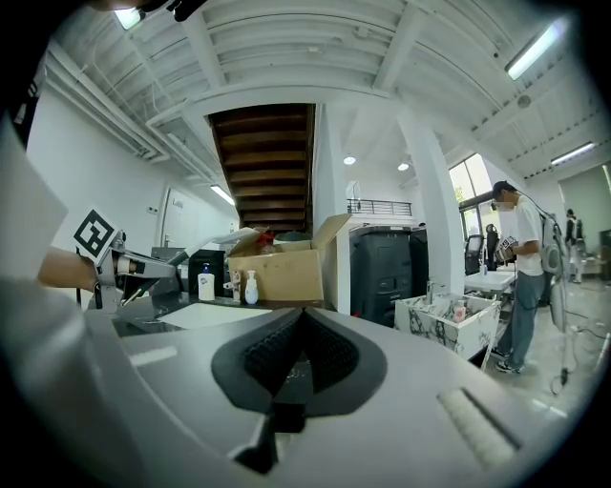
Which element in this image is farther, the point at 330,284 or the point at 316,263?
the point at 330,284

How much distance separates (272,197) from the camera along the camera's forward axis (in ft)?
7.859

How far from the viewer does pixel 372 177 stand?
484.1 centimetres

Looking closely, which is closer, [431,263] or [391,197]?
[431,263]

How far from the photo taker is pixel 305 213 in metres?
2.638

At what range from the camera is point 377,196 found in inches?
190.20

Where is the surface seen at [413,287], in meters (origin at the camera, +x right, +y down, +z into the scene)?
(0.985, 0.444, 1.116)

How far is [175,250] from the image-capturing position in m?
0.954

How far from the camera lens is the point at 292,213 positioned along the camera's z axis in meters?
2.641

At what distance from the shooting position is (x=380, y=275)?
1.073 meters

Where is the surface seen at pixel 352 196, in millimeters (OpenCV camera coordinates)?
(1703, -1586, 5115)

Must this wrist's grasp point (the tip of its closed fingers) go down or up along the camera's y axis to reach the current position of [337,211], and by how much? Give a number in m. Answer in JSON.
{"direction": "up", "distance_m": 0.262}

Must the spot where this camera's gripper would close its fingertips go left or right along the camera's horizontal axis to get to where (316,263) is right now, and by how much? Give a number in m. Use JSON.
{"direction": "right", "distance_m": 0.057}

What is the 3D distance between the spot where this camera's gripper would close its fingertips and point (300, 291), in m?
0.682

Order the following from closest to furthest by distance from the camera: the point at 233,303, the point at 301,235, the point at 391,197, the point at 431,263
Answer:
the point at 233,303 < the point at 431,263 < the point at 301,235 < the point at 391,197

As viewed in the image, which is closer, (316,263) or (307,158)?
(316,263)

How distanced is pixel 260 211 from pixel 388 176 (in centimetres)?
479.7

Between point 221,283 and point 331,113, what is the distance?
6.926ft

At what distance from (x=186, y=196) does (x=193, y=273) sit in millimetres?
2478

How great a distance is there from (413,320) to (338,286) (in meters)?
0.519

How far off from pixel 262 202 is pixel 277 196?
0.942ft

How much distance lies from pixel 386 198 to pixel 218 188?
208.22 inches

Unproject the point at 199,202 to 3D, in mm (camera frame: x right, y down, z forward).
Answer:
(-2547, -871, 2892)

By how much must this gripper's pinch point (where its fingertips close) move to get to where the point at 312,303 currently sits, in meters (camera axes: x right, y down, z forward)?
(0.036, 0.275, 0.592)

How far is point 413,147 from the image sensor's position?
3.580 ft

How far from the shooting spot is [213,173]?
2.323 meters

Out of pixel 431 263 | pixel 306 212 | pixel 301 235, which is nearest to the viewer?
pixel 431 263
